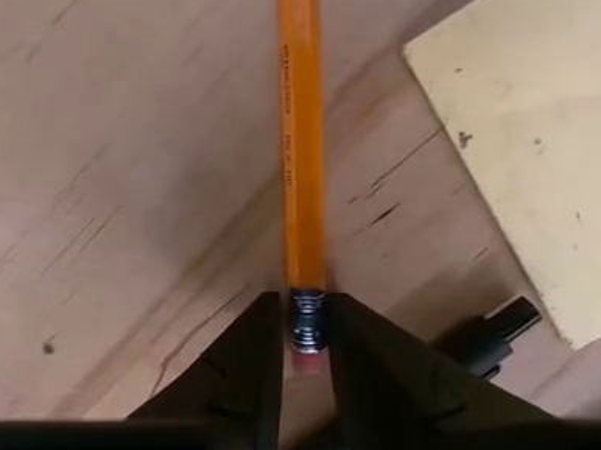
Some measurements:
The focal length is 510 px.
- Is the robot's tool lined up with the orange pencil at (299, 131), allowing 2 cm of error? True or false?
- false
